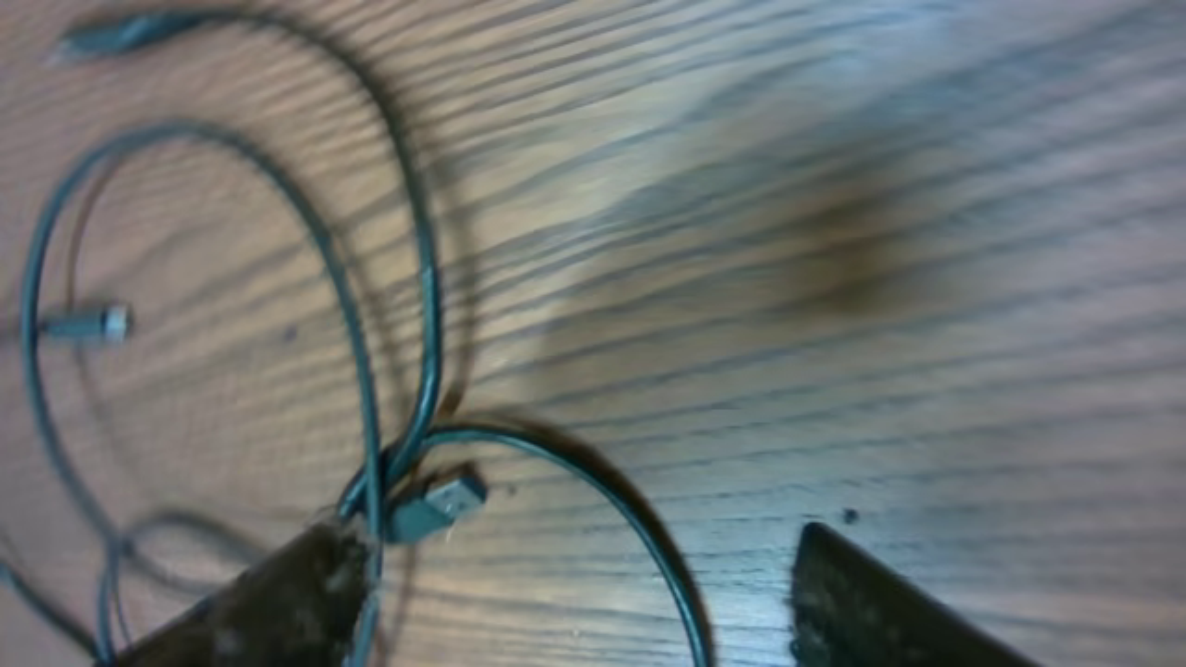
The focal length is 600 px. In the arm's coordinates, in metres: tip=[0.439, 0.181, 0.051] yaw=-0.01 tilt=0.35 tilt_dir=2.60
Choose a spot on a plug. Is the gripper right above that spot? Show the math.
Plug: pixel (427, 510)
Spot straight below the gripper: (659, 414)
Gap right in the picture ≈ -0.068 m
Gap up in the picture ≈ -0.040 m
Picture right, in the arm's axes = (cos(yaw), sin(yaw)) = (cos(-0.01), sin(-0.01)) = (1.000, -0.010)
Picture up, in the arm's axes = (-sin(yaw), cos(yaw)) = (0.010, 1.000)
Move = gap right × picture right + gap up × picture up = -0.068 × (1.000, -0.010) + (-0.040) × (0.010, 1.000) = (-0.068, -0.039) m
New position = tip + move = (0.439, 0.181) + (-0.068, -0.039) = (0.371, 0.142) m
Length of the move = √((-0.068)² + (-0.039)²) = 0.078 m
Lined up (within 0.02 m)? 0.078 ≥ 0.02, so no
